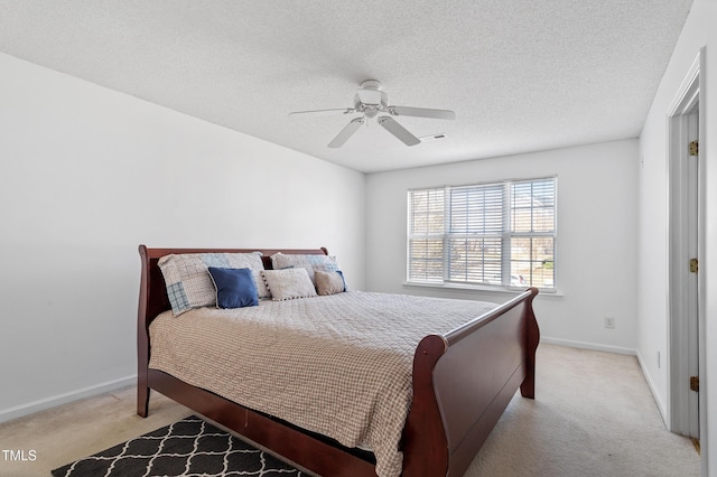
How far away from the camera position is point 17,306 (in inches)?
97.0

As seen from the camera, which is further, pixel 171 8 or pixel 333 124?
pixel 333 124

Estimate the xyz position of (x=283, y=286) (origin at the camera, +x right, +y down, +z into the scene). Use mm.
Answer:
(-638, 408, 3145)

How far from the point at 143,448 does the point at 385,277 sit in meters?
4.07

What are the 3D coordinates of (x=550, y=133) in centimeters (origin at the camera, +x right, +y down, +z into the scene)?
(201, -109, 384)

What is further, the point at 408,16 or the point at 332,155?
the point at 332,155

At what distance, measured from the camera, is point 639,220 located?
151 inches

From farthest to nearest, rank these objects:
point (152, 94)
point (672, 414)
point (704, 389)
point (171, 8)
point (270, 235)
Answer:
point (270, 235) > point (152, 94) > point (672, 414) > point (171, 8) > point (704, 389)

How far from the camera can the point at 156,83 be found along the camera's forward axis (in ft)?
9.20

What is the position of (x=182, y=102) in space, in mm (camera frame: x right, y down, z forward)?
(-1520, -1172, 3164)

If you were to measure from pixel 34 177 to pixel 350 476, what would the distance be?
282 cm

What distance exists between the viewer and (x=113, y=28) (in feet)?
6.89

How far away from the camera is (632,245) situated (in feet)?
13.0

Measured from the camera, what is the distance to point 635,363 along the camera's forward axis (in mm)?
3648

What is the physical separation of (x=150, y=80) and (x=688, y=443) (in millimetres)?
4261

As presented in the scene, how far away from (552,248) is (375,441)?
3.86 metres

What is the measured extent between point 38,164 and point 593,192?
5.18m

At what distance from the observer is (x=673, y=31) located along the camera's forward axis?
2.04 meters

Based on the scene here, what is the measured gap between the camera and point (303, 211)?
15.6 ft

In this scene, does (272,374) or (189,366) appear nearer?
(272,374)

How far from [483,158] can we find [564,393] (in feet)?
9.94

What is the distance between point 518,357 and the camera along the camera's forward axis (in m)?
2.64

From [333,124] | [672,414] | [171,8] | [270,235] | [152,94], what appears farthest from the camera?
[270,235]
